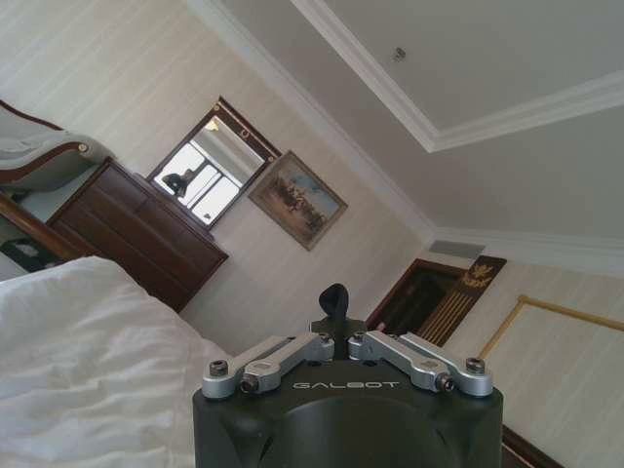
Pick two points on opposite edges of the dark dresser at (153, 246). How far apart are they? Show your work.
Real size ≈ 112.4 cm
Endpoints: (79, 189), (202, 284)
Size in pixels = sqrt((202 - 79)^2 + (284 - 189)^2) = 155 px
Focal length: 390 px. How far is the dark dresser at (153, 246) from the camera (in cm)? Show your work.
Depth = focal length * real size / size in pixels = 390 * 112.4 / 155 = 282.8 cm
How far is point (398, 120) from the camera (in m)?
2.915
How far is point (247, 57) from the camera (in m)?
3.501
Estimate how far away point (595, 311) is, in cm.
217.5
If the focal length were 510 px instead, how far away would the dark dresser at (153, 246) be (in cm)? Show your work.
Depth = focal length * real size / size in pixels = 510 * 112.4 / 155 = 369.8 cm
